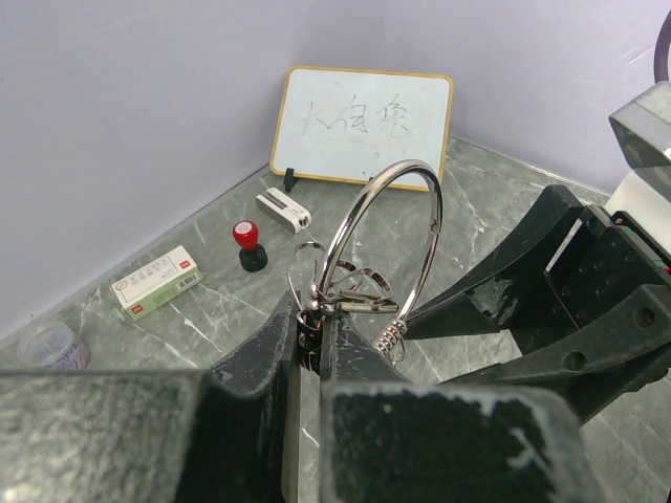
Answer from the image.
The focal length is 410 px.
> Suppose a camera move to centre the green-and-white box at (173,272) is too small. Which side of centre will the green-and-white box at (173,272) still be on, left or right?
Left
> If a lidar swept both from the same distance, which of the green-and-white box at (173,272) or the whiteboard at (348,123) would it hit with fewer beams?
The green-and-white box
